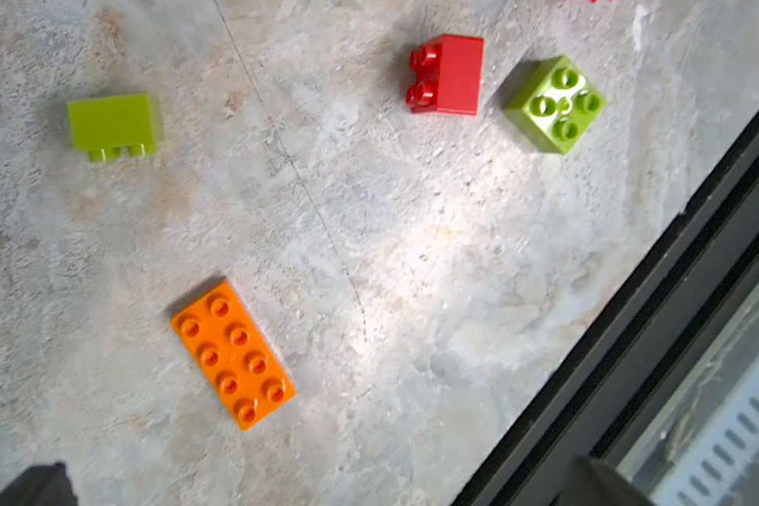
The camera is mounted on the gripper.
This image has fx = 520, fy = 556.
Q: depth from camera for the orange brick
a. 248mm
b. 465mm
c. 869mm
d. 133mm
A: a.
Q: how long the orange brick is?
a. 36mm
b. 66mm
A: b.
Q: Teleop here, how wide is the orange brick so I can set the jaws?
a. 33mm
b. 67mm
A: a.
